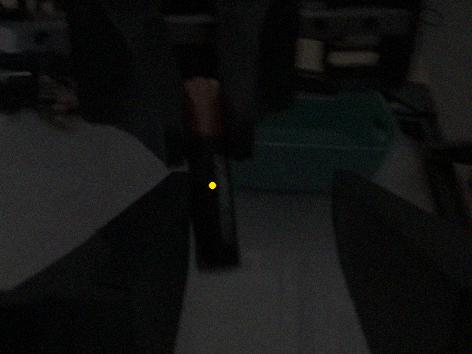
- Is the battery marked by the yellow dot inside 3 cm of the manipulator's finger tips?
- Yes
